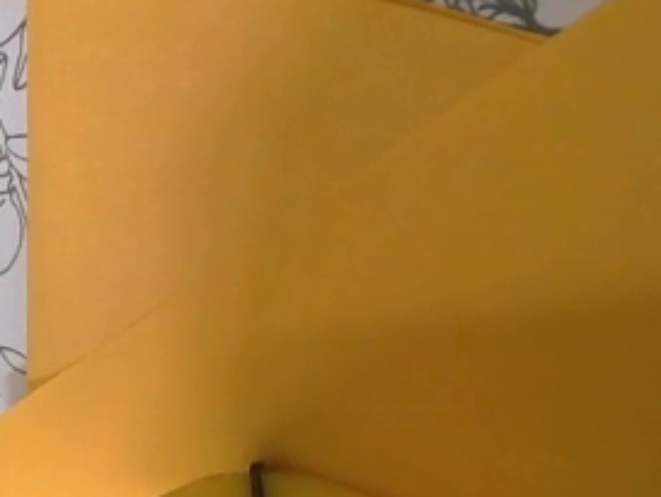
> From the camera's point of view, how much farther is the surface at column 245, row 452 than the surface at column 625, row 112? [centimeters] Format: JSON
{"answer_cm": 3.2}
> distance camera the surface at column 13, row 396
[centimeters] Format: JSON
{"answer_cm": 11.4}
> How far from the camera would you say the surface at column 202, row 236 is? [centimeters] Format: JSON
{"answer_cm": 8.4}
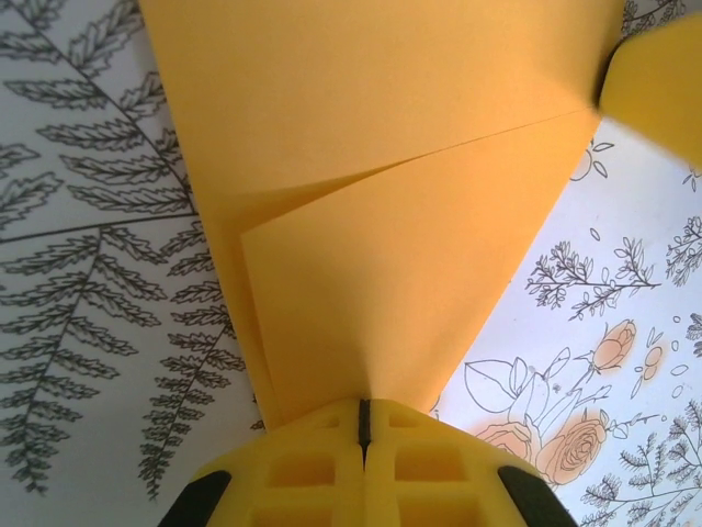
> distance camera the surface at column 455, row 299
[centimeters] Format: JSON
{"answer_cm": 9.5}
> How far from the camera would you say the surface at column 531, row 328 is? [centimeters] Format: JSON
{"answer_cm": 11.2}
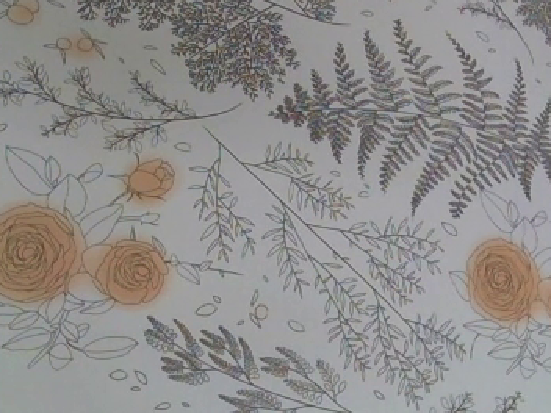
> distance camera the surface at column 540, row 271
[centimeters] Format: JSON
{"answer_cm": 30.9}
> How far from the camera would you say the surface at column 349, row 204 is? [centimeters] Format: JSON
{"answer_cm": 28.7}
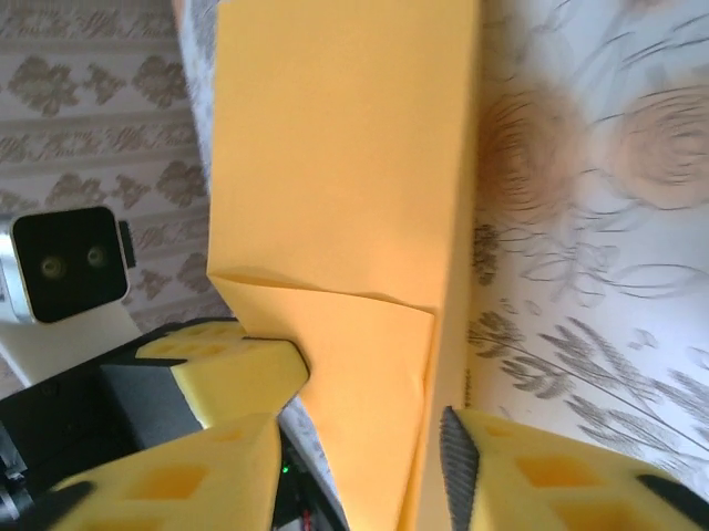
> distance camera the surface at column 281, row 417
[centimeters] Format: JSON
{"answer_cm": 50.0}
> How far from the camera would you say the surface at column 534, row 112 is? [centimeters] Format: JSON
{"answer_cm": 12.1}
